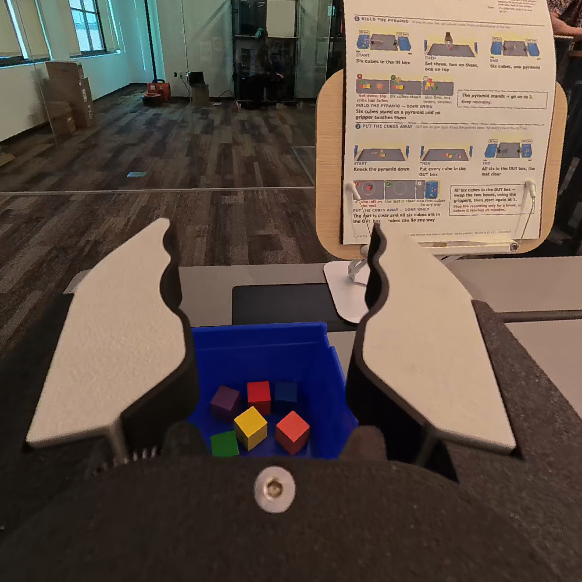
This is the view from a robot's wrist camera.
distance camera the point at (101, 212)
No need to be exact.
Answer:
about 8 feet
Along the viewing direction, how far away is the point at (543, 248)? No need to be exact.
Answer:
about 7 feet
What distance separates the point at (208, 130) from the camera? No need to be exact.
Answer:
about 15 feet
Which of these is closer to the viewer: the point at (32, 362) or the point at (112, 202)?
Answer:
the point at (32, 362)
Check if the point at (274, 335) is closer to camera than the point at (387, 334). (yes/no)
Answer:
no
